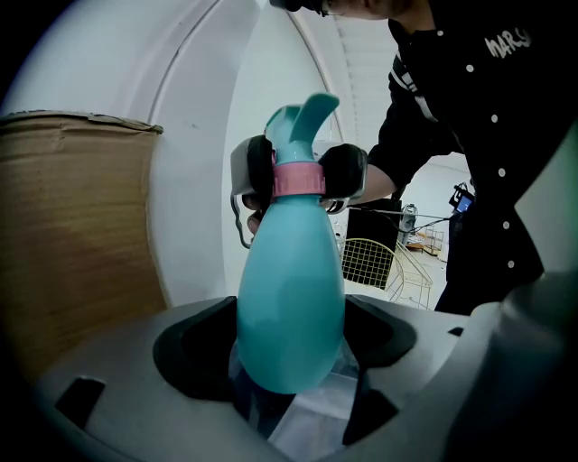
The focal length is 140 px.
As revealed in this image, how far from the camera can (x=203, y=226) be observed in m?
0.159

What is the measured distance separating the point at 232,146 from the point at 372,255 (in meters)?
1.056

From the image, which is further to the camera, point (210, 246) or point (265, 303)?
point (210, 246)

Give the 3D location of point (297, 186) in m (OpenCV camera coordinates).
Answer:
(0.003, -0.020, 0.061)

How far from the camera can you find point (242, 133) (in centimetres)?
41.3

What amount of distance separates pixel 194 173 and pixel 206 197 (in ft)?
0.107

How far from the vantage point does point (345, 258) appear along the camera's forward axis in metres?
1.020

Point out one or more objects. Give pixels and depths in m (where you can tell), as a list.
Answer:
- pink collar (298,178): 0.061 m
- trigger (312,113)

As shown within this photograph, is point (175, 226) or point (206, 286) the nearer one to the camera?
point (175, 226)

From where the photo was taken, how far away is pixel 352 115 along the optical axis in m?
2.208

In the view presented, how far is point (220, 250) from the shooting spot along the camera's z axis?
190 millimetres

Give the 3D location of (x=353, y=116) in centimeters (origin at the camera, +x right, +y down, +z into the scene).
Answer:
(130.1, -234.7, 222.1)

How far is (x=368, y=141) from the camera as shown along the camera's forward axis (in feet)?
7.470

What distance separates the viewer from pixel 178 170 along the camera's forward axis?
0.117 m

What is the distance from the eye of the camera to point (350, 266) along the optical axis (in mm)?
987

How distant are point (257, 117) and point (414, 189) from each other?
11.176ft

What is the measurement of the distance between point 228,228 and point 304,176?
1.345ft

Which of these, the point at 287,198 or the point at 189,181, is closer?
the point at 287,198
